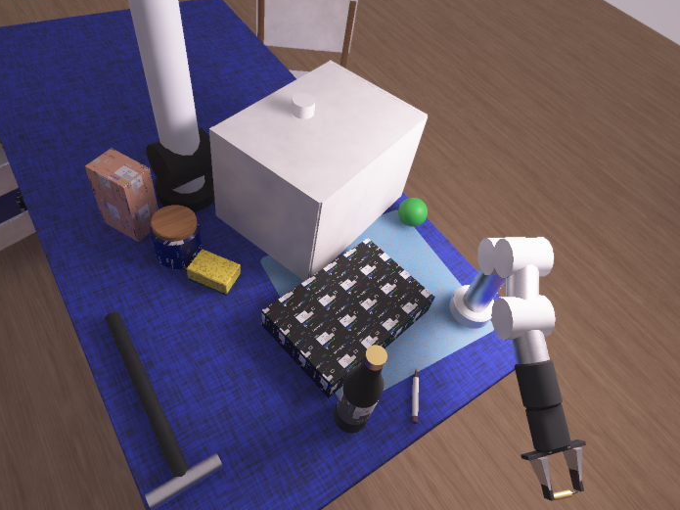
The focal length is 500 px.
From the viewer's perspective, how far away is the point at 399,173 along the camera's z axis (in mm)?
1095

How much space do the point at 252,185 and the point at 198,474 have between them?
1.606 ft

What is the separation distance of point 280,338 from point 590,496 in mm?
1490

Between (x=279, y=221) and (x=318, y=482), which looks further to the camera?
(x=279, y=221)

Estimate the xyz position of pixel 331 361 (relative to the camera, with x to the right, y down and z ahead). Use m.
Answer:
(-0.015, 0.183, 0.859)

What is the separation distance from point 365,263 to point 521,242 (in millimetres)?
315

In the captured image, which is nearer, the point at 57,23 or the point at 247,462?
the point at 247,462

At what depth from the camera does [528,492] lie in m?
1.741

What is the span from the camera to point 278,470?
31.30 inches

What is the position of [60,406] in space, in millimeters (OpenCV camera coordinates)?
(-942, 509, 1707)

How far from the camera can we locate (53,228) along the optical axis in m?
1.013

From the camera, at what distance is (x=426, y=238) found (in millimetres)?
1137

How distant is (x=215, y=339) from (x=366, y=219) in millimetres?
406

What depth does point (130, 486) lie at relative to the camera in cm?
159.1

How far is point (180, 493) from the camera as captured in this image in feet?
2.439

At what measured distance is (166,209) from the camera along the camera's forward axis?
0.952 metres

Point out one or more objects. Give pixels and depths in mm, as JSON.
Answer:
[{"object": "bottle", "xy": [360, 392], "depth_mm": 727}, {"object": "cylinder", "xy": [302, 106], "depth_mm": 938}, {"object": "box", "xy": [123, 193], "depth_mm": 912}]
